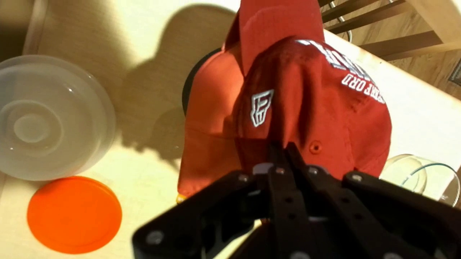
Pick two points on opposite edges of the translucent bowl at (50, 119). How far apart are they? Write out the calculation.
Physical size ≈ 18.6 cm
Opposite edges: (58, 58), (58, 178)
Apparent size = 178 - 58 = 120 px
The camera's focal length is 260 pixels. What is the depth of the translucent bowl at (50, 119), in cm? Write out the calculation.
Distance = focal length × physical size / apparent size = 260 × 18.6 / 120 = 40.3 cm
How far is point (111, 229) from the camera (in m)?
0.510
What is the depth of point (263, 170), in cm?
14.0
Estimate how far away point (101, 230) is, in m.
0.505
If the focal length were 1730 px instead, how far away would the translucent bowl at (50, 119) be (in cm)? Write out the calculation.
Distance = focal length × physical size / apparent size = 1730 × 18.6 / 120 = 268.2 cm
